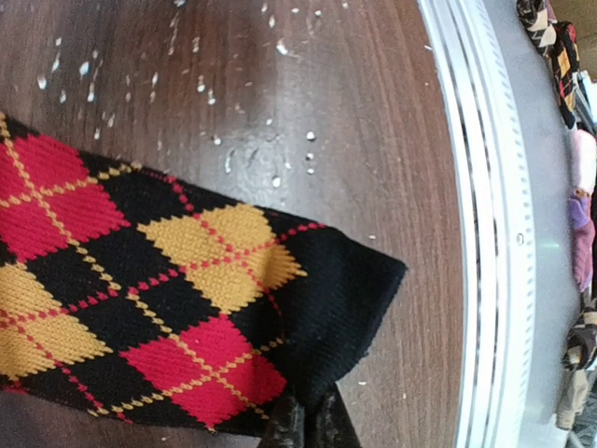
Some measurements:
1. I'd like the distance from the camera to the argyle sock near (169, 302). Roughly is fine.
3 in
2. Given the wrist camera frame, should the end effector be moved up or down to point directly at the argyle sock near (169, 302)?
up
